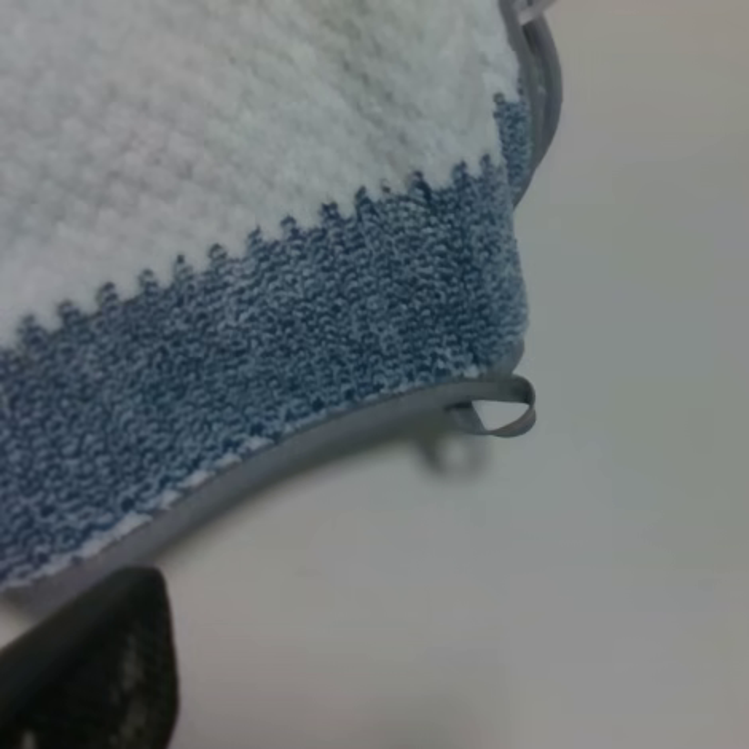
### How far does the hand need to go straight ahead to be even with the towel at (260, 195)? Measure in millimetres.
Around 112 mm to go.

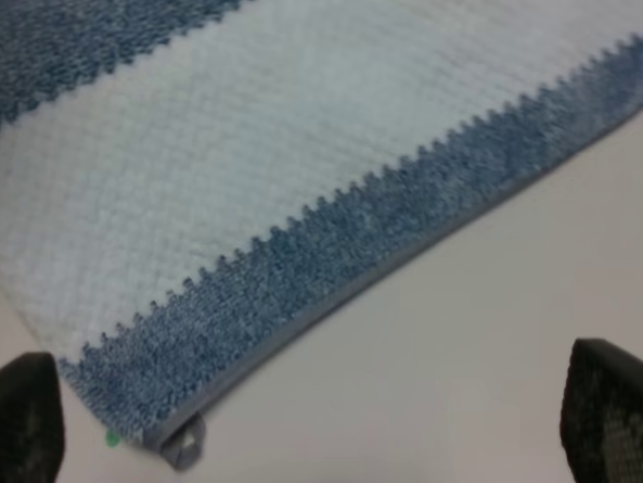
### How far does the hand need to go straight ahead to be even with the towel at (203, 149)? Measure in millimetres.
Around 170 mm to go.

